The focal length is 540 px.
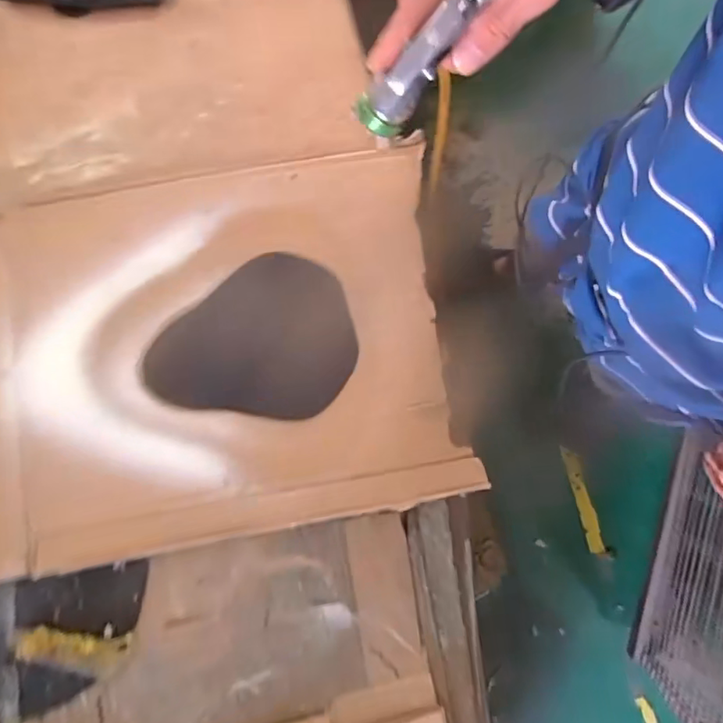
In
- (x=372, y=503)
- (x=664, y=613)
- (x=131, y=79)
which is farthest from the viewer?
(x=664, y=613)

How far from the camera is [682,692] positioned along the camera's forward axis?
110.3cm

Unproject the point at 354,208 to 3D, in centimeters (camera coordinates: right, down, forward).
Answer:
(-0.4, -21.3, 73.1)

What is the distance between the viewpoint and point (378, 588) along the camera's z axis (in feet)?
2.317

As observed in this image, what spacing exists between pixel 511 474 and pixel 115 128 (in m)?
1.170

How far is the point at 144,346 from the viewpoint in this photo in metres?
0.725

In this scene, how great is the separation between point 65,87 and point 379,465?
2.251 feet

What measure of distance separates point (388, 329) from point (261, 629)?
39.2 centimetres

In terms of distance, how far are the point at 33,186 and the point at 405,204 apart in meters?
0.513

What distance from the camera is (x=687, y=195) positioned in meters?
0.353

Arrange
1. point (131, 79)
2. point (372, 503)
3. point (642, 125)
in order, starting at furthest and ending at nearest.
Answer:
point (131, 79), point (372, 503), point (642, 125)

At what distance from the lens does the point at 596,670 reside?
56.71 inches

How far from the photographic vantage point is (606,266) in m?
0.422

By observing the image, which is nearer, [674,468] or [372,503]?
[372,503]

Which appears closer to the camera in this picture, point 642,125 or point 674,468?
point 642,125

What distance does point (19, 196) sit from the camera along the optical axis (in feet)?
2.604

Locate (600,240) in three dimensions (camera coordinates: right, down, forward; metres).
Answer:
(0.204, -0.103, 0.428)

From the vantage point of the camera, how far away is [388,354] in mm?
714

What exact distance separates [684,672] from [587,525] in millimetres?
370

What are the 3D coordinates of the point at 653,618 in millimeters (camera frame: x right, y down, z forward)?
(699, 602, 1262)

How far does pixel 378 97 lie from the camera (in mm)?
320

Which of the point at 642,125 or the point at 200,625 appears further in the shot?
the point at 200,625

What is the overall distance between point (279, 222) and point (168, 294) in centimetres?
16.8
